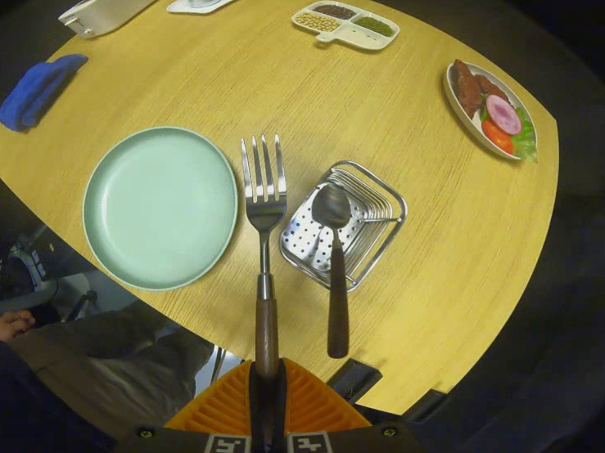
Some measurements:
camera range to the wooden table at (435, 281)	11.9 in
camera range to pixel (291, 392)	3.7 in
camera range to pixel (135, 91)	11.8 in
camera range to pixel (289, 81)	12.2 in
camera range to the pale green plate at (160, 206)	11.3 in
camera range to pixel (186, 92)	11.9 in
